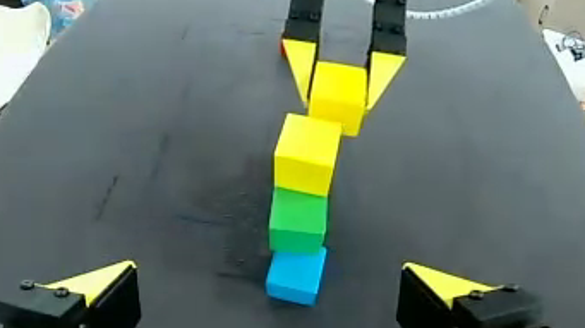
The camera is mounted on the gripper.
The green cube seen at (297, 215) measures 30 mm across.
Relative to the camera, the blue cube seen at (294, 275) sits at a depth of 196 mm.
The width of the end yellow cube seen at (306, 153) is 30 mm.
